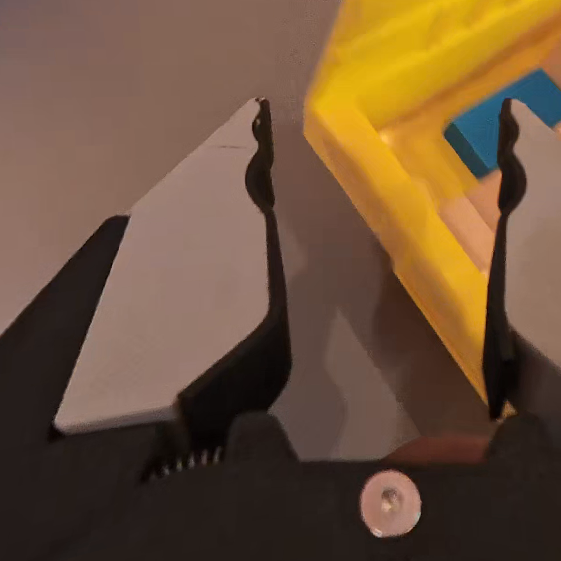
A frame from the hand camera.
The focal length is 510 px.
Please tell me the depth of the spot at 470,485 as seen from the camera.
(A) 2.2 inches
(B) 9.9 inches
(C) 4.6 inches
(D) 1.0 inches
A

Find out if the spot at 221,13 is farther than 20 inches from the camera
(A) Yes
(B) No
B

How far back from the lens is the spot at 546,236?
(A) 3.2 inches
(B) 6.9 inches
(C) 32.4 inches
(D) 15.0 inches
A

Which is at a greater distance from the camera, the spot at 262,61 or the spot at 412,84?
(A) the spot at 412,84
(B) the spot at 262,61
B

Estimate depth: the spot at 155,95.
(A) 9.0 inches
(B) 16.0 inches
A

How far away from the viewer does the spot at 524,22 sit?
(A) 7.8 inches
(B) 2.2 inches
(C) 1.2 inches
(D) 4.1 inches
A

